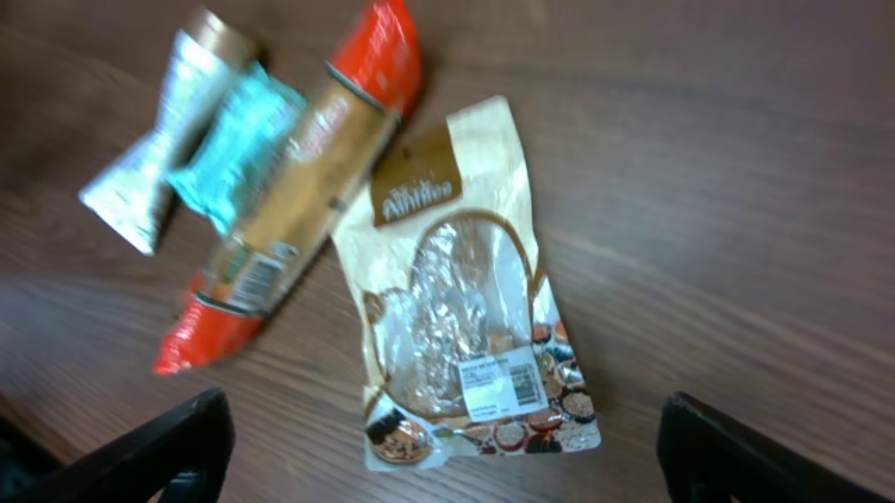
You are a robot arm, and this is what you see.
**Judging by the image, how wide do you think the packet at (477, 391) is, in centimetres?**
13.1 centimetres

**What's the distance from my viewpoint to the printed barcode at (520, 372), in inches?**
11.1 inches

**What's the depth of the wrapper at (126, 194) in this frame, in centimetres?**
39.5 centimetres

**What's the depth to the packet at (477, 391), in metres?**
0.284 metres

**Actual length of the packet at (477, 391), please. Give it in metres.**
0.218 metres

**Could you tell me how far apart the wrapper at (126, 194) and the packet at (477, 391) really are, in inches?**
13.7 inches

